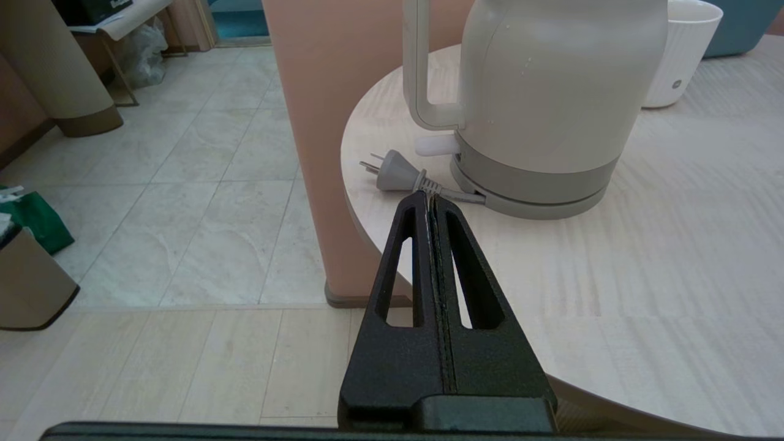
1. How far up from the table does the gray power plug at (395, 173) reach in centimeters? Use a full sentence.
The gray power plug at (395, 173) stands 3.3 cm high.
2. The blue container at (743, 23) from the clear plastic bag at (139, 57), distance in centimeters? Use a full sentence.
From the blue container at (743, 23) to the clear plastic bag at (139, 57) it is 245.9 cm.
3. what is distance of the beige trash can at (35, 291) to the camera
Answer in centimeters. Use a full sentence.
By my estimate, the beige trash can at (35, 291) is 112.8 cm from the camera.
